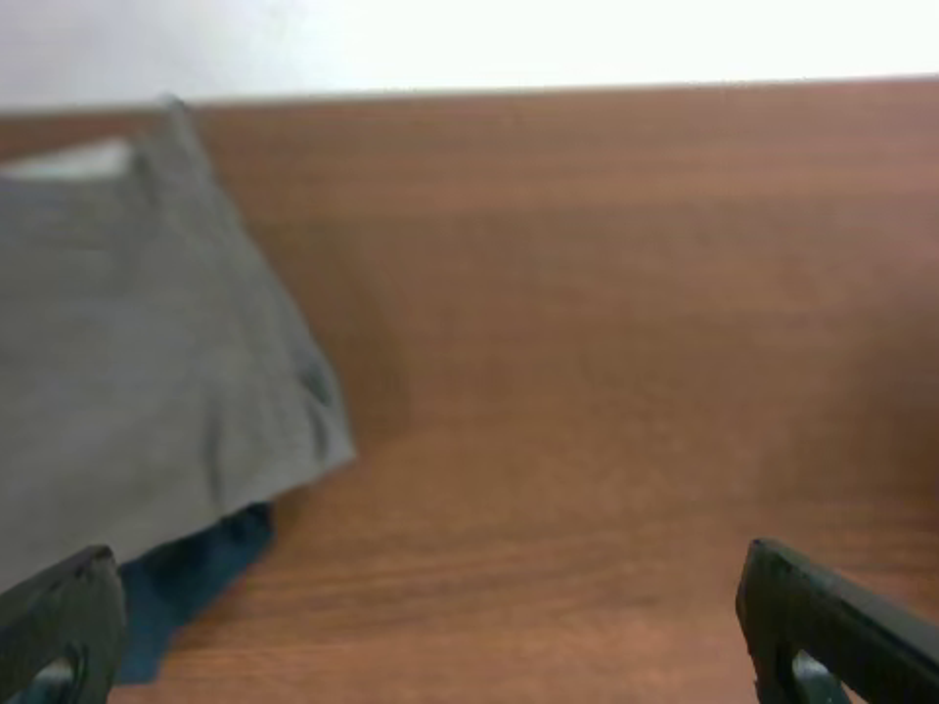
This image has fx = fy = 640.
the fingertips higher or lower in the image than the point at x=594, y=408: Lower
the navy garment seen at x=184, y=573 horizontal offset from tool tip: 11 cm left
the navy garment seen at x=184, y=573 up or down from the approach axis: Down
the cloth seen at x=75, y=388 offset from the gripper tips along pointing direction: 15 cm
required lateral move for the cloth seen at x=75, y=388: Left
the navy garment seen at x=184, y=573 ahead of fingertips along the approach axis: 13 cm
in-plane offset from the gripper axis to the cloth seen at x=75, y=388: 15 cm left, then 5 cm down
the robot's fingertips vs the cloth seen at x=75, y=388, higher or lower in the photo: Lower
